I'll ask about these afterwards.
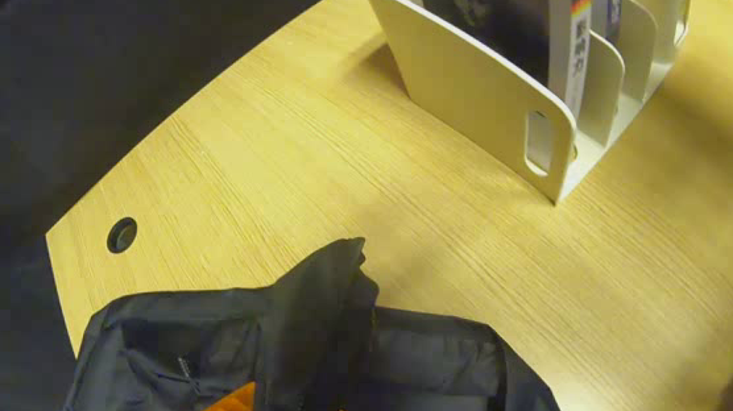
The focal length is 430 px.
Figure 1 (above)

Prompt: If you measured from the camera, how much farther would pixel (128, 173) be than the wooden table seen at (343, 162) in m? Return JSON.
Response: {"value_m": 0.093}

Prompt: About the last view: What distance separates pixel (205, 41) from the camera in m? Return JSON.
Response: {"value_m": 0.523}

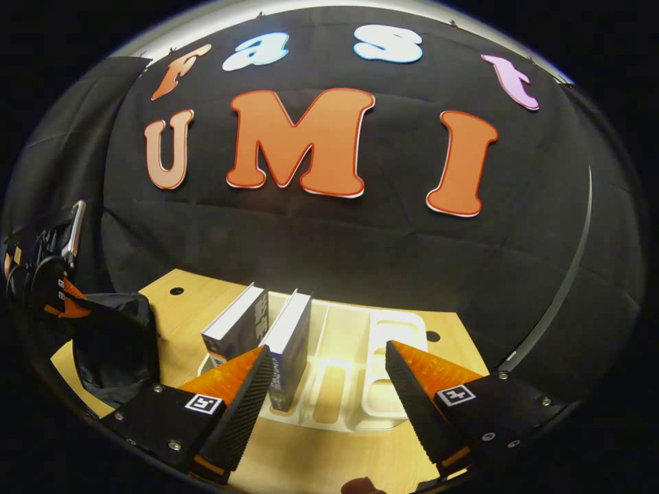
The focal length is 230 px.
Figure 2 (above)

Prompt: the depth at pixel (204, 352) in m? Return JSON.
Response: {"value_m": 0.412}

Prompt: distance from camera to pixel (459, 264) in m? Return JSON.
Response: {"value_m": 0.557}

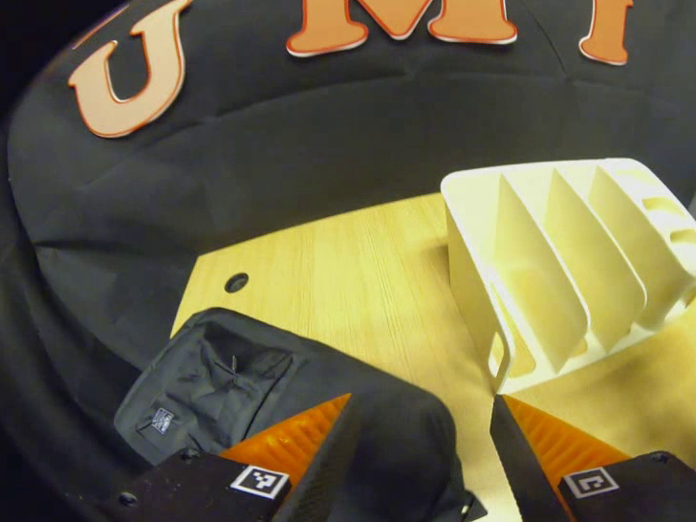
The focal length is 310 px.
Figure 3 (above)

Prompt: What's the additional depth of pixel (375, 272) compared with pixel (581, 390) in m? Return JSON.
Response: {"value_m": 0.184}

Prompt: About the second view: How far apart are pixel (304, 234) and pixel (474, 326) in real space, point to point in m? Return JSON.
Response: {"value_m": 0.732}

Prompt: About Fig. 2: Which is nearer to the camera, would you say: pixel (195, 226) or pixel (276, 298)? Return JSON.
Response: {"value": "pixel (276, 298)"}

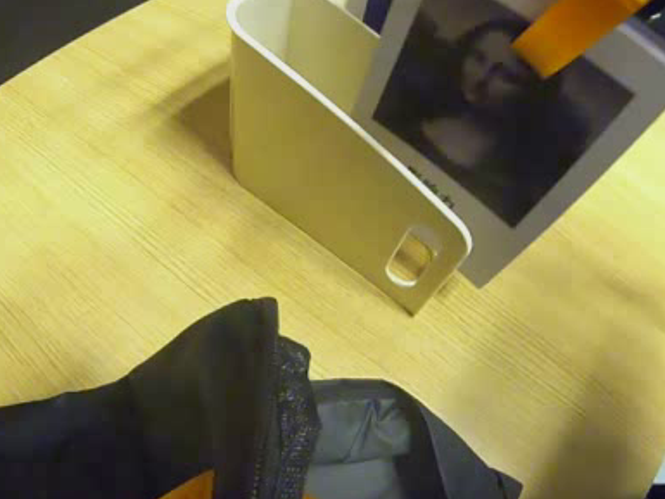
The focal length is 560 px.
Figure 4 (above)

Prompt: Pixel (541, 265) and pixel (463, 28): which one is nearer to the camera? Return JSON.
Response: {"value": "pixel (463, 28)"}

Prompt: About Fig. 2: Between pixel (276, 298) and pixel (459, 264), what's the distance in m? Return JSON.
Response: {"value_m": 0.506}

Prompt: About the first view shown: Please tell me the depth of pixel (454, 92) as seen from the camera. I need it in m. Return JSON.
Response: {"value_m": 0.375}

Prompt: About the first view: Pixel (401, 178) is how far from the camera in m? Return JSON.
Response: {"value_m": 0.425}

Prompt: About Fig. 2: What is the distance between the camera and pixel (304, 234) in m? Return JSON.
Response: {"value_m": 0.586}

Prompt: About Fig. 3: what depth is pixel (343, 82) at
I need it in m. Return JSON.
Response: {"value_m": 0.318}

